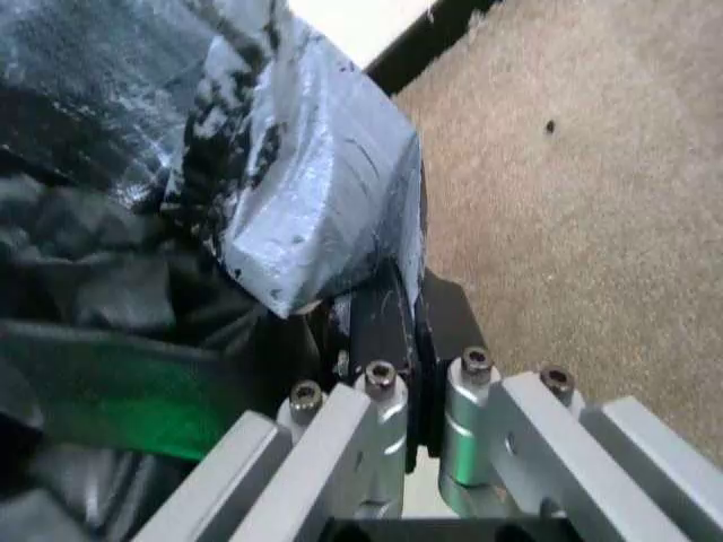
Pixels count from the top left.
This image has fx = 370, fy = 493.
* **the surface at (412, 378) camera distance (cm):** 9.4
* **distance camera to the surface at (556, 324) (cm):** 29.3
* **nearer to lens (the surface at (688, 366) / the surface at (673, 67)):** surface at (688, 366)
* **the surface at (607, 190) camera distance (cm):** 30.4
* **nearest pick (the surface at (592, 181), the surface at (642, 370)):** surface at (642, 370)
* **the surface at (412, 378) to the surface at (556, 324) straight line (cm):** 24.7
